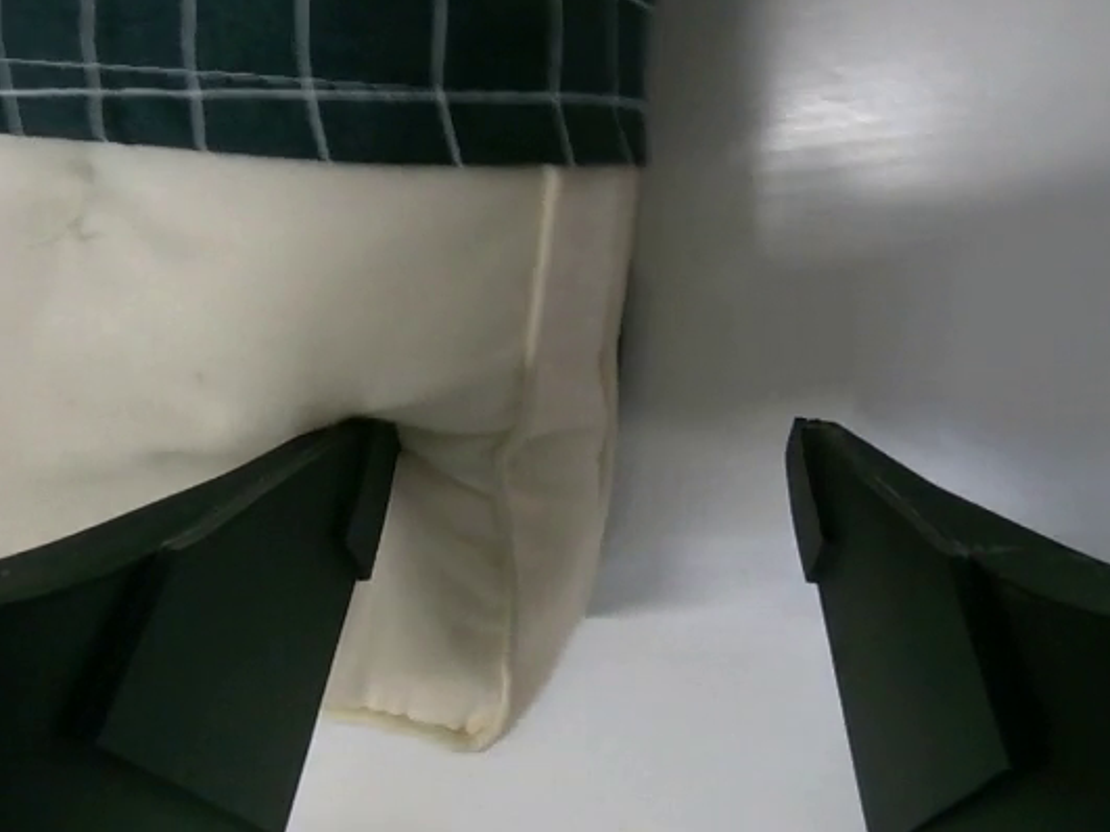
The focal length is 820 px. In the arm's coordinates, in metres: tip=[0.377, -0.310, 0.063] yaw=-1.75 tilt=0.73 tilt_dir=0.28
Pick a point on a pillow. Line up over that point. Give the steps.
Pillow: pixel (266, 337)
Going straight down, the gripper lands at: (599, 423)
Error right in the image ~ -0.037 m
Error up in the image ~ 0.023 m
Image right, in the arm's axes = (cos(yaw), sin(yaw)) = (cos(-1.75), sin(-1.75)) = (-0.178, -0.984)
Image up, in the arm's axes = (-sin(yaw), cos(yaw)) = (0.984, -0.178)
Move = error right * image right + error up * image up = -0.037 * (-0.178, -0.984) + 0.023 * (0.984, -0.178) = (0.029, 0.032) m
Target = tip + move = (0.377, -0.310) + (0.029, 0.032) = (0.406, -0.278) m
Distance to move = sqrt(0.029**2 + 0.032**2) = 0.043 m
Lined up to begin with (within 0.02 m)? 0.043 >= 0.02, so no
